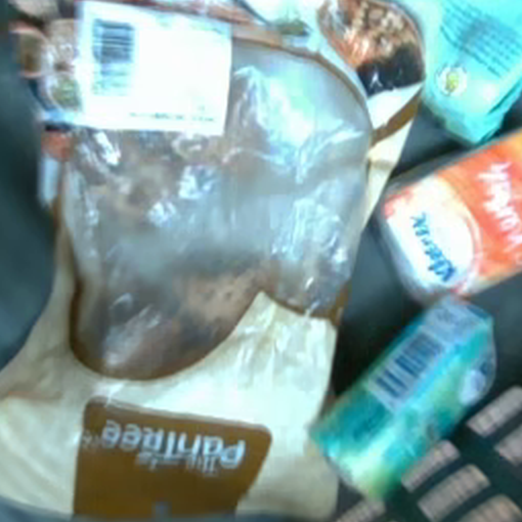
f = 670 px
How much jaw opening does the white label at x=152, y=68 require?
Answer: 5 centimetres
